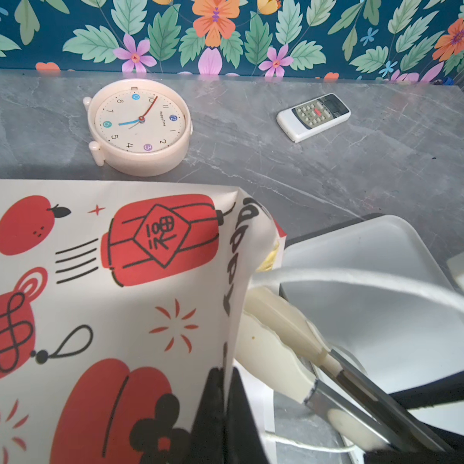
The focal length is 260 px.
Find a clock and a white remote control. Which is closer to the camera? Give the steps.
Clock: at (139, 120), depth: about 32.8 cm
White remote control: at (316, 115), depth: about 41.6 cm
Comparison: 32.8 < 41.6
Closer to the camera: clock
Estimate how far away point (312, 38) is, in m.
0.447
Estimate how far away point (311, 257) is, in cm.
31.9
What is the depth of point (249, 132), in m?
0.397
